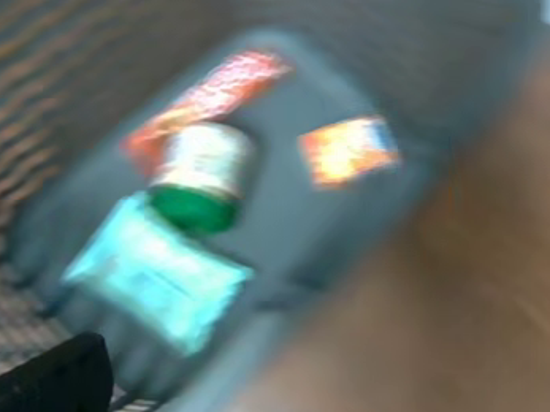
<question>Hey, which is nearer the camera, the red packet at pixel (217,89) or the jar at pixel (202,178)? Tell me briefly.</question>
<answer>It's the jar.</answer>
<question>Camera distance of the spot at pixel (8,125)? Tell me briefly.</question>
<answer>Close to 0.421 meters.</answer>
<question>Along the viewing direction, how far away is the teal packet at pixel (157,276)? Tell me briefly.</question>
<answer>It's roughly 0.461 meters from the lens.</answer>
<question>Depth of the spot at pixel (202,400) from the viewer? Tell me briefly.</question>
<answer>About 0.222 meters.</answer>
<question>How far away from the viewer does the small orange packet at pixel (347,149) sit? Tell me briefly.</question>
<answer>Depth: 0.489 meters.</answer>
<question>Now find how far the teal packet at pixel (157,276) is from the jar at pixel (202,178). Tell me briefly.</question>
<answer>It's about 0.093 meters.</answer>
